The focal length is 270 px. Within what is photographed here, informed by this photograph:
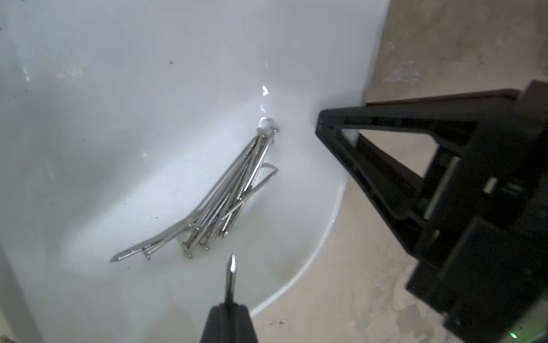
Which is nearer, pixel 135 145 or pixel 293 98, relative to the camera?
pixel 135 145

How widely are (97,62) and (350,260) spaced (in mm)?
235

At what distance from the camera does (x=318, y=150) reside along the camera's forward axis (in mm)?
181

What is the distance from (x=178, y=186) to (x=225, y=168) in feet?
0.111

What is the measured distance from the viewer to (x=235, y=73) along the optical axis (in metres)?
0.179

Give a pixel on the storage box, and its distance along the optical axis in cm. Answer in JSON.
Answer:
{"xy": [106, 53], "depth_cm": 13.1}

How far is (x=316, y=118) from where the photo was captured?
18.1cm

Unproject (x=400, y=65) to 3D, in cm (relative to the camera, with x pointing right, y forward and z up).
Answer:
(9.8, 23.3, 7.9)

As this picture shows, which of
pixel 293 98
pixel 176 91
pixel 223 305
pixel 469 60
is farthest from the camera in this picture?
pixel 469 60

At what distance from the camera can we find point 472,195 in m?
0.111

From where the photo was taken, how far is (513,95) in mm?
119

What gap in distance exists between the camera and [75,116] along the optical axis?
133mm

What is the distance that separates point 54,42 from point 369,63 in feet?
0.518

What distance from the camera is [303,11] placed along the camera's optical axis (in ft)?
0.542

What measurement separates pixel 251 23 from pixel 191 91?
56 mm

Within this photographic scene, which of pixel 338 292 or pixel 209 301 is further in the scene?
pixel 338 292

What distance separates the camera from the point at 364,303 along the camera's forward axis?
266 mm

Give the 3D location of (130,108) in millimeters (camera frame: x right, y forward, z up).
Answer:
(-83, 147, 34)
